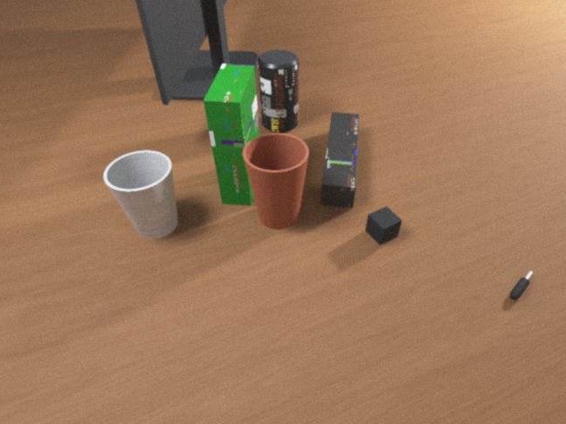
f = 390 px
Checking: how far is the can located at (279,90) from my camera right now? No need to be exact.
about 628 millimeters
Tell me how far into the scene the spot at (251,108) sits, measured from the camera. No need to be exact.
about 513 millimeters
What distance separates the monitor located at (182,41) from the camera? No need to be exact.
about 630 millimeters
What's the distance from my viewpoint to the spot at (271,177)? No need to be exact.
about 446 millimeters
